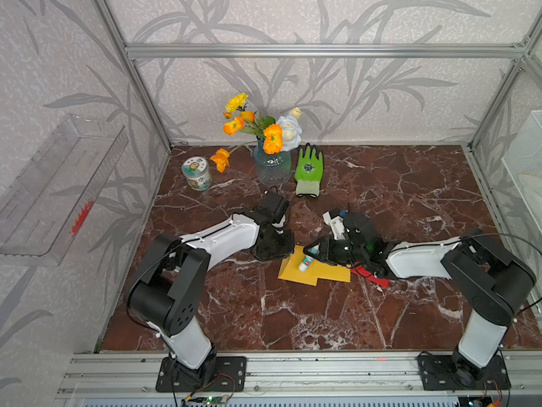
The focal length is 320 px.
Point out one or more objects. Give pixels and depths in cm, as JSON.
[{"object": "green work glove", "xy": [308, 173], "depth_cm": 113.8}, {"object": "orange yellow artificial flowers", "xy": [283, 134], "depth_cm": 79.7}, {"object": "small printed tin can", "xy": [197, 173], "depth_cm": 104.8}, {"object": "blue glass vase", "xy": [277, 167], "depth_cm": 103.4}]
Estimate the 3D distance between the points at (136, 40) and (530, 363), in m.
1.360
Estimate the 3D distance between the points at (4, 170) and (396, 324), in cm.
91.7
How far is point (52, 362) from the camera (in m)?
0.724
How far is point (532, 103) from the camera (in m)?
0.971
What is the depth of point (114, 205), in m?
0.950
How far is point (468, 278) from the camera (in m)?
0.485
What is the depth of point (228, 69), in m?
1.030
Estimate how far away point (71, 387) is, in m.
0.742
